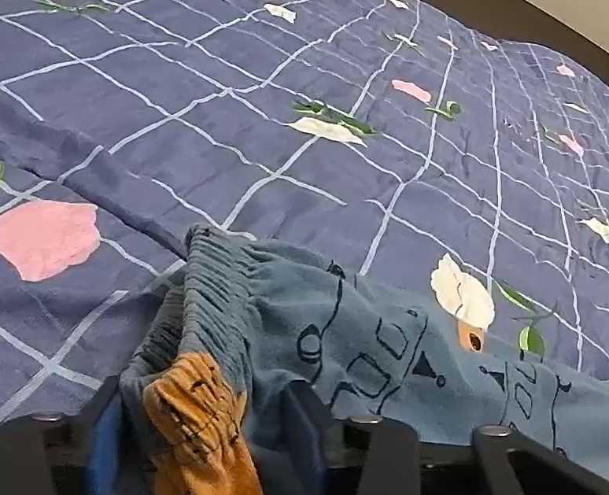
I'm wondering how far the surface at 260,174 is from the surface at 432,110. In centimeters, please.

Around 28.5 centimeters, point to point.

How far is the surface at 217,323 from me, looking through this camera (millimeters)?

Maybe 155 millimeters.

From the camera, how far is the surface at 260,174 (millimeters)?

306 millimeters from the camera.

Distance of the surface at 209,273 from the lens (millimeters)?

Its depth is about 170 millimeters.

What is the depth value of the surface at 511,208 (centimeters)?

About 44.3 centimeters from the camera.

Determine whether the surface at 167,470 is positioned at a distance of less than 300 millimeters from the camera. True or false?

true

